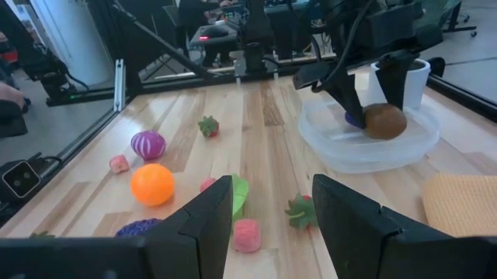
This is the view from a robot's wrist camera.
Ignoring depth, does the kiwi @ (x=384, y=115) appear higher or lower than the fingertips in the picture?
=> higher
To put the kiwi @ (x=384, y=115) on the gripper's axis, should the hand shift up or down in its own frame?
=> down
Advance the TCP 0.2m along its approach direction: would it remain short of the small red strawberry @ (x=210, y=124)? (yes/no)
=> yes
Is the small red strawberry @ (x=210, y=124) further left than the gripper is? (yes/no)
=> yes
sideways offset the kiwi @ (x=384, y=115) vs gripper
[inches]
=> right 6.2in
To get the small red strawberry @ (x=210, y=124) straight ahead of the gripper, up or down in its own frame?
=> down
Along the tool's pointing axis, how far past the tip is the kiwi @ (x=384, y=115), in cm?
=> 21.0cm
